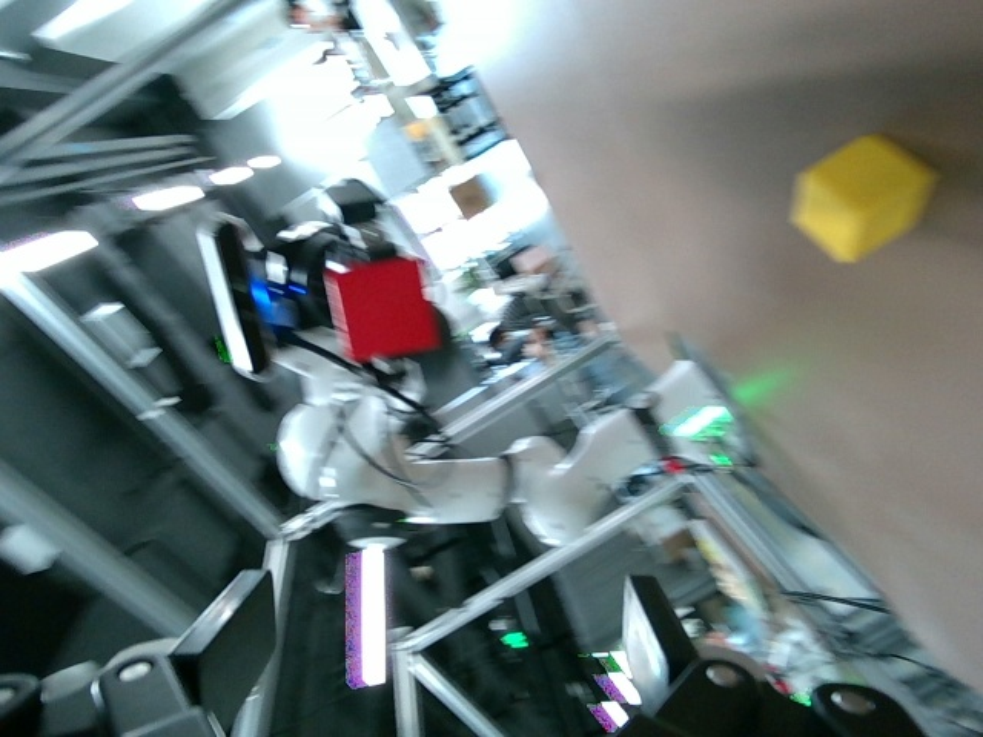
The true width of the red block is 2.1 inches.
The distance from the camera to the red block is 12.9 inches.
